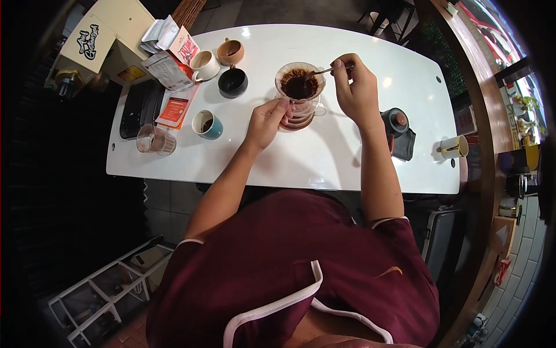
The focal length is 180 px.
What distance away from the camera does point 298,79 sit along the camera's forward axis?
1.105 feet

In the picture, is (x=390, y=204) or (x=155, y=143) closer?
(x=390, y=204)

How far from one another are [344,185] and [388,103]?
1.76 m

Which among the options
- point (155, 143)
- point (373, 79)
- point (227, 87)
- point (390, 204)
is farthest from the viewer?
point (227, 87)

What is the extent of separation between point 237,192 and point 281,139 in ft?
0.65

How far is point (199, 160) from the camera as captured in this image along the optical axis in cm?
48.2

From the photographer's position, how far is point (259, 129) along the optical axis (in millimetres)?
321

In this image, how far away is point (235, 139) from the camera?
18.77 inches

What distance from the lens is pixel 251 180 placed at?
46.7cm

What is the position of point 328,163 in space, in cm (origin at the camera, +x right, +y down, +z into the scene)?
(12.9, -4.2, 46.6)

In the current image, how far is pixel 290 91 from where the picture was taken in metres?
0.34

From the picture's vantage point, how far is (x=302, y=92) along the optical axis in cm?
35.2

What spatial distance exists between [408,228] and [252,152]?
1.128 ft

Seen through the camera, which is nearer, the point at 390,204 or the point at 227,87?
the point at 390,204

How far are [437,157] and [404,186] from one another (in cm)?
18.1

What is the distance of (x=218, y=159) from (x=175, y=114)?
0.745 ft

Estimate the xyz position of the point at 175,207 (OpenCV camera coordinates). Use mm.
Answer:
(-1023, 269, 1501)

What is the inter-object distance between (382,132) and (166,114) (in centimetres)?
61.7

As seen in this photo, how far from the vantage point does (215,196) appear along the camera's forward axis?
0.33 m

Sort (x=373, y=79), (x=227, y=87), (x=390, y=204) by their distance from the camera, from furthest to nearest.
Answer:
(x=227, y=87) > (x=390, y=204) > (x=373, y=79)

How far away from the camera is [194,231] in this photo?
30.6 cm

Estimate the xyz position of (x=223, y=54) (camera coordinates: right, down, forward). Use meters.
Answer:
(-0.182, -0.401, 0.449)
